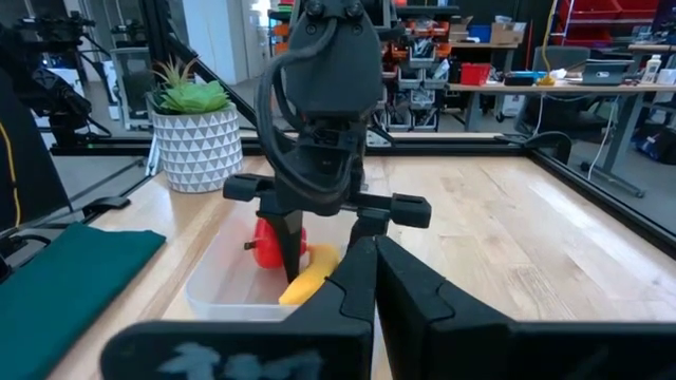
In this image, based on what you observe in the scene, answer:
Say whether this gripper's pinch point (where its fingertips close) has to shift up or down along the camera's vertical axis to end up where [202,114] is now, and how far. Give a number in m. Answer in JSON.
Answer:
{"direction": "up", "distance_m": 0.136}

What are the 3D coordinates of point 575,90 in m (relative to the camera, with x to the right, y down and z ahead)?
(1.572, -0.680, 2.258)

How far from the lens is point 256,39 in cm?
515.9

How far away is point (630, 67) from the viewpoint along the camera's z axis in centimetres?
237.3

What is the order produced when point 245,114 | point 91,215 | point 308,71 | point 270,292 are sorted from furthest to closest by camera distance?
point 245,114 > point 91,215 > point 270,292 > point 308,71

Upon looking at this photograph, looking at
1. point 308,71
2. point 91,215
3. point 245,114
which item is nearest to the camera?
point 308,71

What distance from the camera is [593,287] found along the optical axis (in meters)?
0.35

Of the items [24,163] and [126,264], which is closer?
[126,264]

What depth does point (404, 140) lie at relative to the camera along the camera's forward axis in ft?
2.55

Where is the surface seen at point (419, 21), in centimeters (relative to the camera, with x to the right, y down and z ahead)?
(50.7, -107.8, 214.7)

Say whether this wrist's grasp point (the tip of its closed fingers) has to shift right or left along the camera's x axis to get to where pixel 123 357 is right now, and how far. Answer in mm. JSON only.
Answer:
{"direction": "left", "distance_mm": 33}

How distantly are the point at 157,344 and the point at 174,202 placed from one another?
55.1cm

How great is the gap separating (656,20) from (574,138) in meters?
2.04

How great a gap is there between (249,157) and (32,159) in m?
2.20

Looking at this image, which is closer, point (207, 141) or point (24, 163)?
point (207, 141)

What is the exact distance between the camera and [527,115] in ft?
9.50

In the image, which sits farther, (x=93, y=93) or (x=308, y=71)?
(x=93, y=93)

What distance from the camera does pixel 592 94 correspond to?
233.1 centimetres

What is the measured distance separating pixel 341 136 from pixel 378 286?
17.6 centimetres

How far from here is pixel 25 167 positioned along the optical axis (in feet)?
6.76

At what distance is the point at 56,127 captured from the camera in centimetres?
70.1

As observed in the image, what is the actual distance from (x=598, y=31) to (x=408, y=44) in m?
2.89

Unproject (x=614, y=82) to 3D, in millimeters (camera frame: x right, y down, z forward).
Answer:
(1857, -739, 2285)

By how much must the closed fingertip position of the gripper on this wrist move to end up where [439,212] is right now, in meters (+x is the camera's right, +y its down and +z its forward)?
(0.136, 0.012, 0.390)

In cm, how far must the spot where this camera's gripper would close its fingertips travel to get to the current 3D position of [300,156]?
14.8

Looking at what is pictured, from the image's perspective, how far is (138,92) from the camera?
3.10 metres

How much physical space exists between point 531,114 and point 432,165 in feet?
8.58
